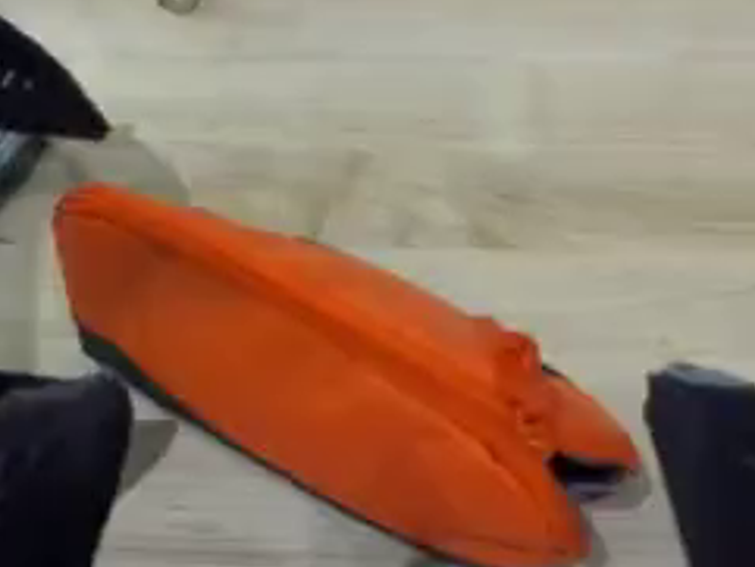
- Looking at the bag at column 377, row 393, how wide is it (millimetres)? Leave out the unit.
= 84
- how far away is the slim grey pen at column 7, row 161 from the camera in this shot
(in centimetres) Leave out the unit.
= 51.0
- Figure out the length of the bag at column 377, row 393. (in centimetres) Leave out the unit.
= 20.4
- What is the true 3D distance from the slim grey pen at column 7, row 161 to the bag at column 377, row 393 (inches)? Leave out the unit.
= 9.1
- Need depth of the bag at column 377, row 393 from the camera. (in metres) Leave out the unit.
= 0.378
